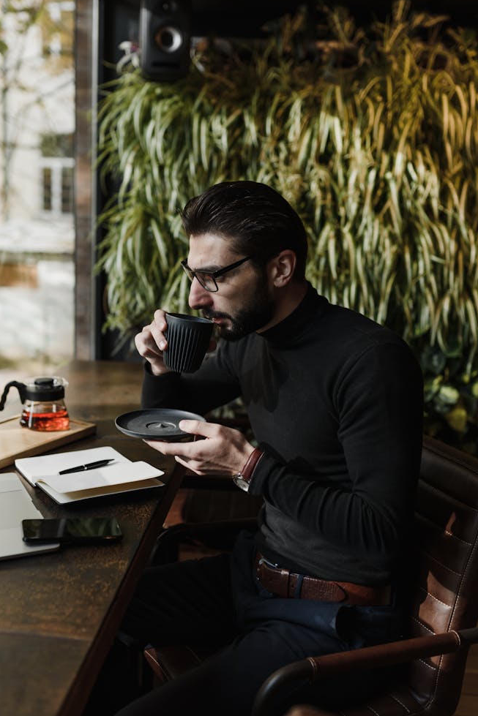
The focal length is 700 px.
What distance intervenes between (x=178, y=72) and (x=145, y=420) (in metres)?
1.83

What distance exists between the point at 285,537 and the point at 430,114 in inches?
81.1

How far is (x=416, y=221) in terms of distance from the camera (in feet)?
9.18

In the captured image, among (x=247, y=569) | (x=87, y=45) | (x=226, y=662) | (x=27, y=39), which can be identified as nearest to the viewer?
(x=226, y=662)

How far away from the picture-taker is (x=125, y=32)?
323cm

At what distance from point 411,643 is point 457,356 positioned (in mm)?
2049

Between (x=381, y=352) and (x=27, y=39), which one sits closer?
(x=381, y=352)

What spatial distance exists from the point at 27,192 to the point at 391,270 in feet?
4.98

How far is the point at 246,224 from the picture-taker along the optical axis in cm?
138

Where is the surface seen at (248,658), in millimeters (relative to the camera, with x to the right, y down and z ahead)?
(16, 507, 1191)

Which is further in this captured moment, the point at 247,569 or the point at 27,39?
the point at 27,39

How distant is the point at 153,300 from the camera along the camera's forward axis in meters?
3.02

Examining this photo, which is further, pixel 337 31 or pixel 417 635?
pixel 337 31

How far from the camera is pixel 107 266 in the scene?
2981mm

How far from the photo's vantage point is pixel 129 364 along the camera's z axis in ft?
9.42

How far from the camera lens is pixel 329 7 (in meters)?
3.06

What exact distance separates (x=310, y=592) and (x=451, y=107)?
217 centimetres

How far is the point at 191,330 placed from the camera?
1424 mm

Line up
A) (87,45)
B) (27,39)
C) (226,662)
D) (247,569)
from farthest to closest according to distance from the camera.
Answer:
(87,45) > (27,39) > (247,569) > (226,662)

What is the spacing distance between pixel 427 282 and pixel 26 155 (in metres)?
1.70

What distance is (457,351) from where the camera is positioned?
2976 millimetres

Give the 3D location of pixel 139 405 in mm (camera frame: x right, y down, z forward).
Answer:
(-301, 144, 2118)

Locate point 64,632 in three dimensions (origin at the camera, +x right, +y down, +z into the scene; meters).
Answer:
(-0.22, 0.34, 0.88)
